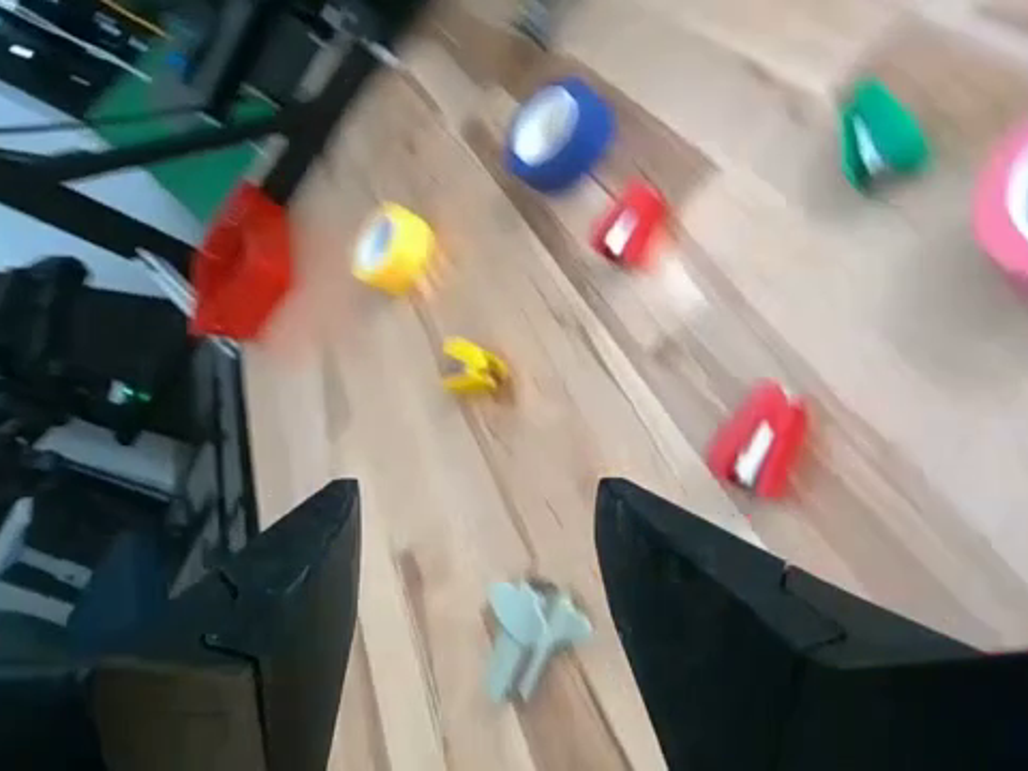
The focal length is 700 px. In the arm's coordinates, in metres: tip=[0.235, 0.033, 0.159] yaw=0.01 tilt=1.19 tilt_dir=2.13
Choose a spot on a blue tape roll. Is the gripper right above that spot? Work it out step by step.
Blue tape roll: at (564, 118)
Going straight down, the gripper lands at: (945, 651)
Gap right in the image ≈ -0.071 m
Gap up in the image ≈ 0.284 m
Image right, in the arm's axes = (cos(yaw), sin(yaw)) = (cos(0.01), sin(0.01)) = (1.000, 0.010)
Image up, in the arm's axes = (-sin(yaw), cos(yaw)) = (-0.010, 1.000)
Move = gap right × image right + gap up × image up = -0.071 × (1.000, 0.010) + 0.284 × (-0.010, 1.000) = (-0.074, 0.283) m
Goal = tip + move = (0.235, 0.033) + (-0.074, 0.283) = (0.161, 0.316) m
Distance to move = √((-0.074)² + 0.283²) = 0.293 m
Lined up (within 0.02 m)? 0.293 ≥ 0.02, so no
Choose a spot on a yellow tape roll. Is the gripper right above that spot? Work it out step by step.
Yellow tape roll: at (392, 249)
Going straight down, the gripper lands at: (945, 651)
Gap right in the image ≈ -0.219 m
Gap up in the image ≈ 0.290 m
Image right, in the arm's axes = (cos(yaw), sin(yaw)) = (cos(0.01), sin(0.01)) = (1.000, 0.010)
Image up, in the arm's axes = (-sin(yaw), cos(yaw)) = (-0.010, 1.000)
Move = gap right × image right + gap up × image up = -0.219 × (1.000, 0.010) + 0.290 × (-0.010, 1.000) = (-0.222, 0.288) m
Goal = tip + move = (0.235, 0.033) + (-0.222, 0.288) = (0.013, 0.321) m
Distance to move = √((-0.222)² + 0.288²) = 0.364 m
Lined up (within 0.02 m)? 0.364 ≥ 0.02, so no
